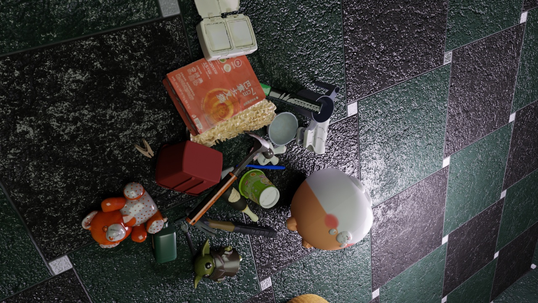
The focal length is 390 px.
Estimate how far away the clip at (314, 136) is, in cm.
122.4
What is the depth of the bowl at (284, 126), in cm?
117.8
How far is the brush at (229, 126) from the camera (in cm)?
107.3
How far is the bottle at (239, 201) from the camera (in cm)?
119.9
